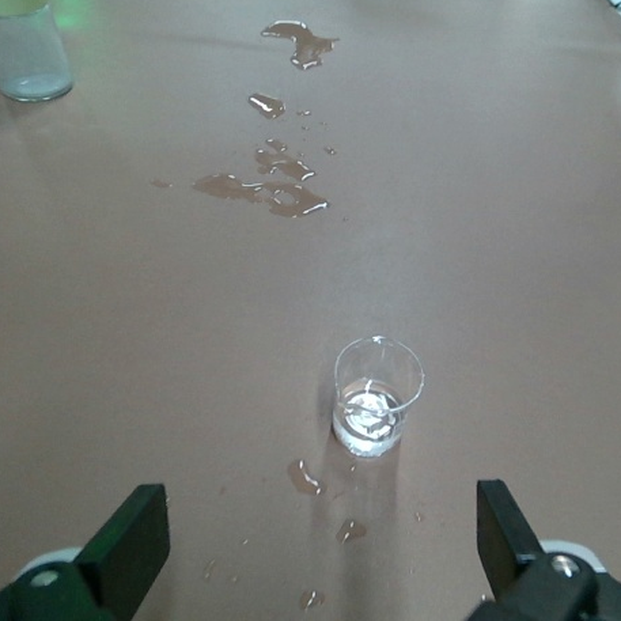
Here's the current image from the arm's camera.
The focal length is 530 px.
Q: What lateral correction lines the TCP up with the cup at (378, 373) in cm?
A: right: 2.6 cm
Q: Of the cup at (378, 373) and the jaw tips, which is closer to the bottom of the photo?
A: the jaw tips
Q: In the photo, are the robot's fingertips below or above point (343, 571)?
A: above
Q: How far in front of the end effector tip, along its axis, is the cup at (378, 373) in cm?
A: around 20.4 cm
